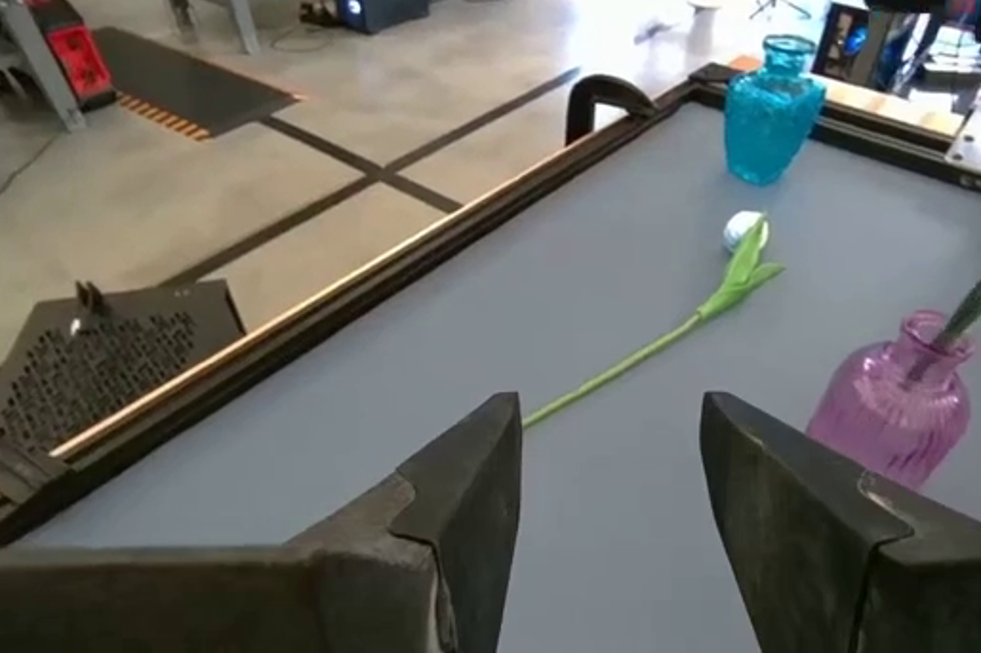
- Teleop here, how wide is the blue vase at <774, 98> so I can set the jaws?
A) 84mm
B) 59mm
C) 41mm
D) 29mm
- A) 84mm
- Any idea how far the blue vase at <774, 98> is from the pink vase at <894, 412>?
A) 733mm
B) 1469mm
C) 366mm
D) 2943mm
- C) 366mm
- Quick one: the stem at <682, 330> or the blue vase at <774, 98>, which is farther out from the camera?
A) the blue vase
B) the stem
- A) the blue vase
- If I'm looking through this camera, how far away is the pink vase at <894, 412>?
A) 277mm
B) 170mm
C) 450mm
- A) 277mm
